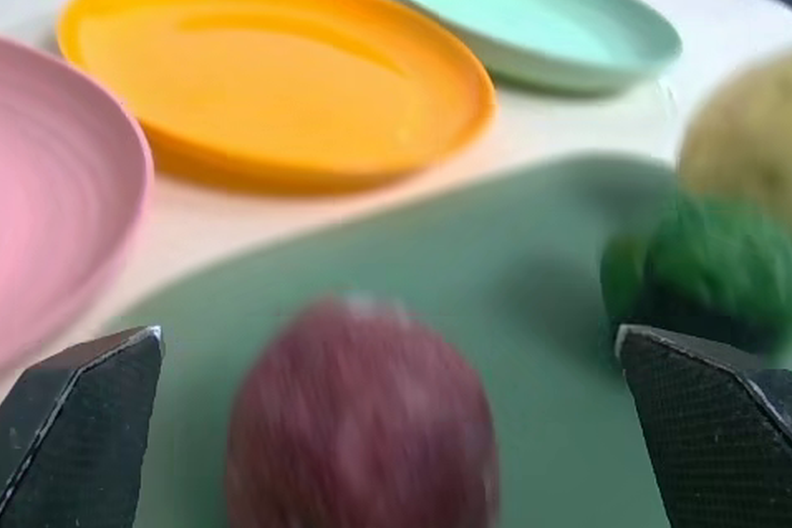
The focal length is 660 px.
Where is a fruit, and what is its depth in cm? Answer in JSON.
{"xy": [363, 456], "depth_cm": 11.3}
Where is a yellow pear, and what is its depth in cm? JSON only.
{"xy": [776, 141], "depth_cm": 22.8}
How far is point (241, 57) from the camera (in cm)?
32.7
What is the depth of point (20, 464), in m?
0.062
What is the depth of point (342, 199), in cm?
25.5
